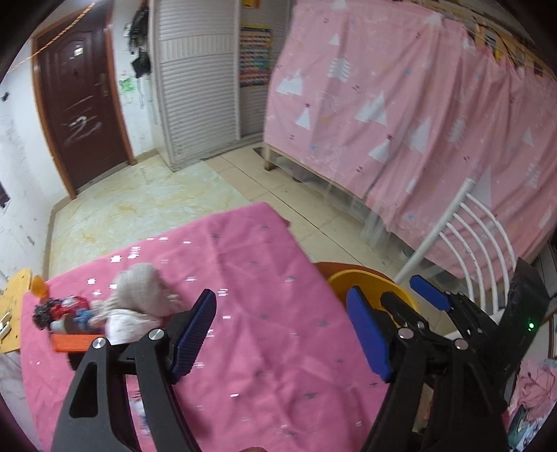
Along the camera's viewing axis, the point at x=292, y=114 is 129.0 cm out.
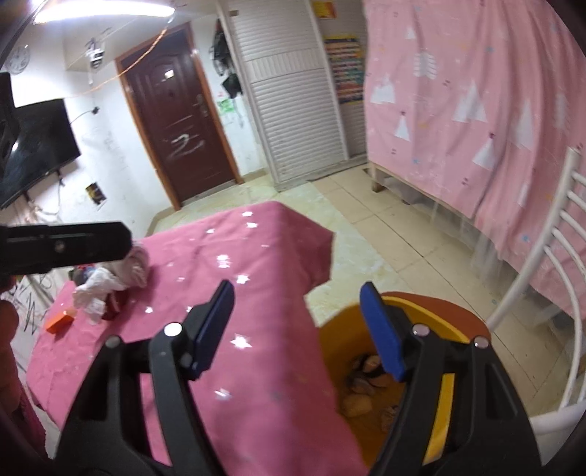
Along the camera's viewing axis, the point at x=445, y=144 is 89.6 cm out.
